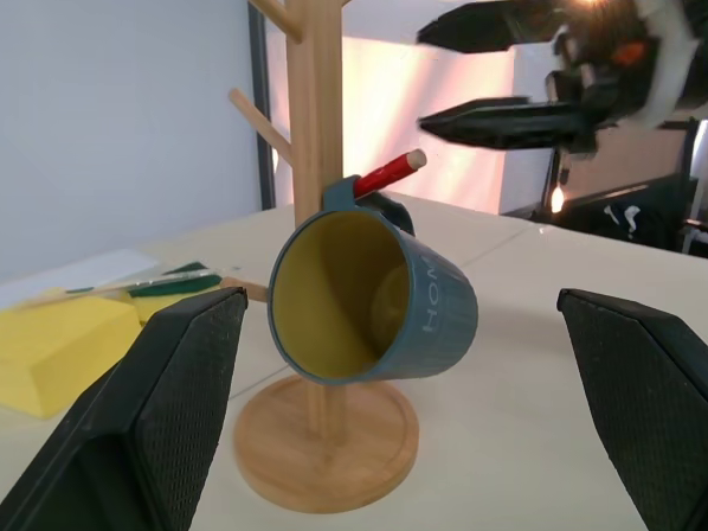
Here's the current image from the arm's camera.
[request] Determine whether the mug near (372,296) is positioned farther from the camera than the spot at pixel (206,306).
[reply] yes
